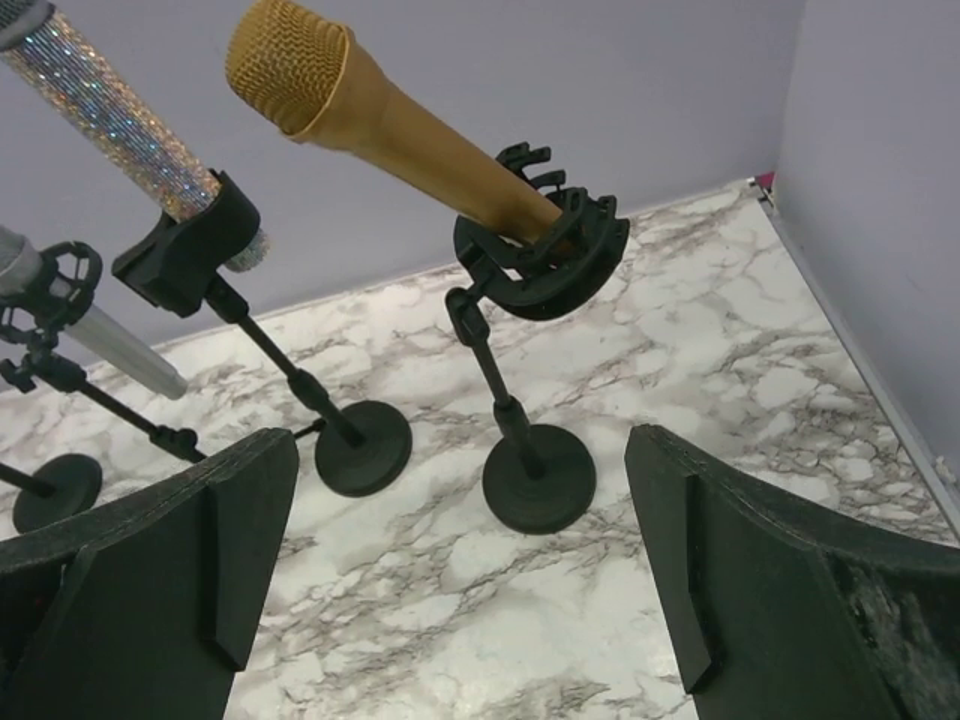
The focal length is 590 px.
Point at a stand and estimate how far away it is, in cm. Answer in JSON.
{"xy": [62, 488], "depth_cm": 70.1}
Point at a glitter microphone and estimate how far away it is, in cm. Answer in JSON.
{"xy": [41, 45], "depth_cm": 29.0}
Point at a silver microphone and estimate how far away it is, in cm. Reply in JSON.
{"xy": [95, 330], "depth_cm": 49.7}
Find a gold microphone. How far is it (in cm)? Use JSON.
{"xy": [297, 66], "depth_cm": 21.3}
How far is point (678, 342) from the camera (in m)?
0.618
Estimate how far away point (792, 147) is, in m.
0.657
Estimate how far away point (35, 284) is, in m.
0.446
